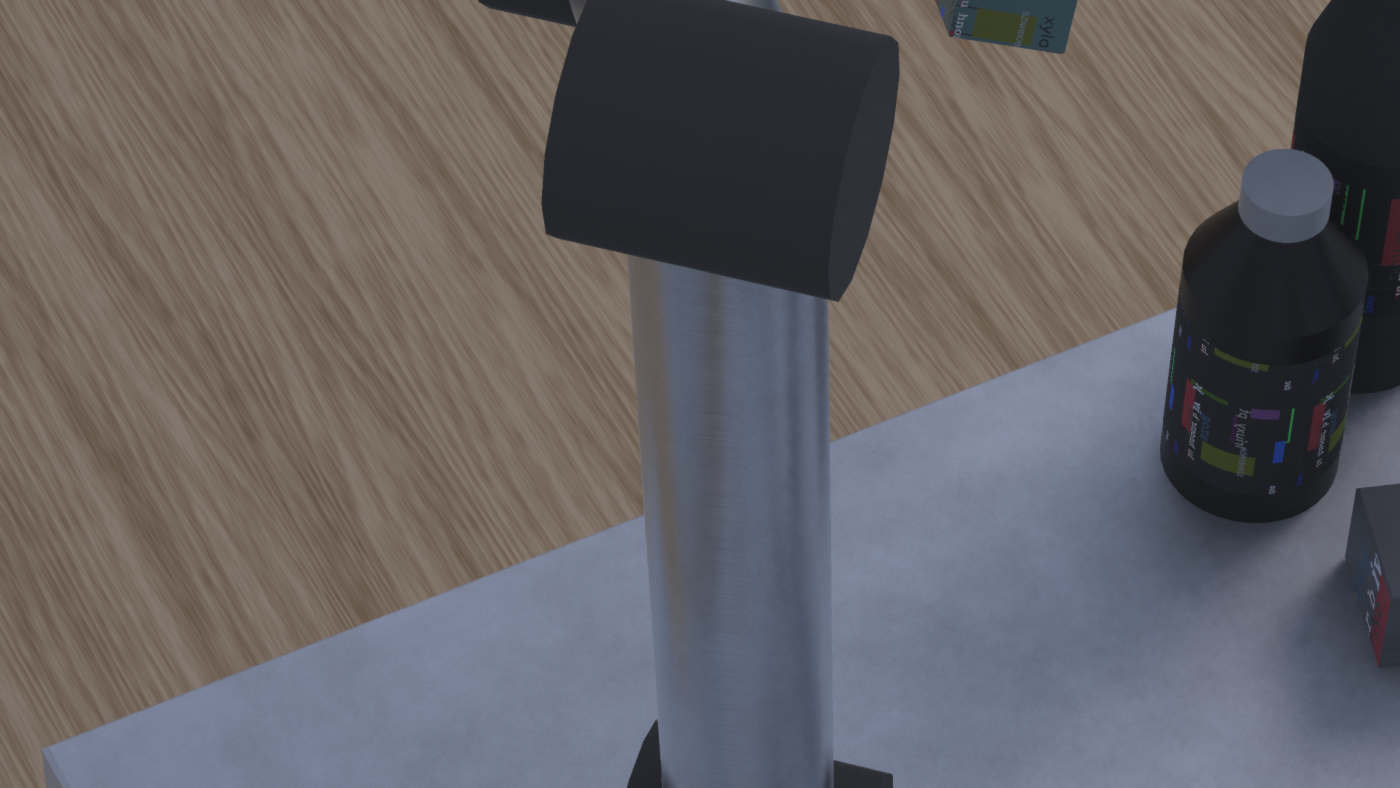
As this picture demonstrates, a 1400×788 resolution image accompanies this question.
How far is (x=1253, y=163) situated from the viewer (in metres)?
1.79

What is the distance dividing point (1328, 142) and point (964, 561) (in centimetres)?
18.8

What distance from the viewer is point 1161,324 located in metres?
1.92

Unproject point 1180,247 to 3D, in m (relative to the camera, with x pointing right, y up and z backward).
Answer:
(0.268, 0.082, -3.046)

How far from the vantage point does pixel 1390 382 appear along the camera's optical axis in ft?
6.24

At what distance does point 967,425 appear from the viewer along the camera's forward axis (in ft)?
6.21

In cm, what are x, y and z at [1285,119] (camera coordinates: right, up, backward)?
(33.4, 15.7, -311.1)

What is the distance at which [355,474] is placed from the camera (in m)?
2.93

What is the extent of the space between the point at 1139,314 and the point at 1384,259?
1162mm

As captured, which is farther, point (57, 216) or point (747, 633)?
point (57, 216)

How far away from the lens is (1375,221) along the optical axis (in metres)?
1.84

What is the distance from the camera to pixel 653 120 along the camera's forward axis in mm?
1295

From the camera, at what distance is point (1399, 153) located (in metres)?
1.81

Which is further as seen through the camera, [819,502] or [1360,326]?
[1360,326]

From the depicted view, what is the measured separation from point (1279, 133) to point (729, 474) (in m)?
1.73

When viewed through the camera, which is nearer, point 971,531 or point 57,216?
point 971,531

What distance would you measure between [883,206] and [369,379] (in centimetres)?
31.2

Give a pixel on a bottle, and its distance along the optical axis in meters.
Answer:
[1264, 346], 1.796 meters
